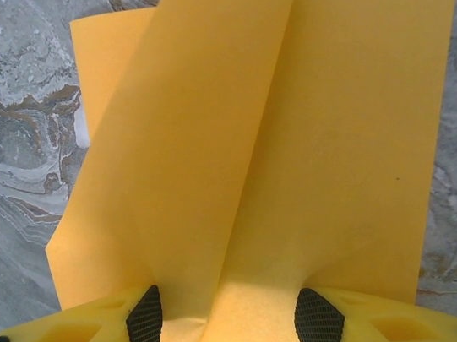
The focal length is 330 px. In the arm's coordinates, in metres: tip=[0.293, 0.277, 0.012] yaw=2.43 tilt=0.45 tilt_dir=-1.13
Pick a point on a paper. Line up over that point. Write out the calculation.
Paper: at (209, 201)
Where the gripper would land: (235, 299)
Error right in the picture ~ -0.006 m
Error up in the picture ~ 0.029 m
Picture right, in the arm's axes = (cos(yaw), sin(yaw)) = (cos(2.43), sin(2.43)) = (-0.757, 0.653)
Picture up, in the arm's axes = (-sin(yaw), cos(yaw)) = (-0.653, -0.757)
Move = error right * picture right + error up * picture up = -0.006 * (-0.757, 0.653) + 0.029 * (-0.653, -0.757) = (-0.014, -0.026) m
Goal = tip + move = (0.293, 0.277) + (-0.014, -0.026) = (0.279, 0.251) m
Distance to move = sqrt((-0.014)**2 + (-0.026)**2) = 0.030 m
Lined up before the move (within 0.02 m)? 0.030 >= 0.02, so no
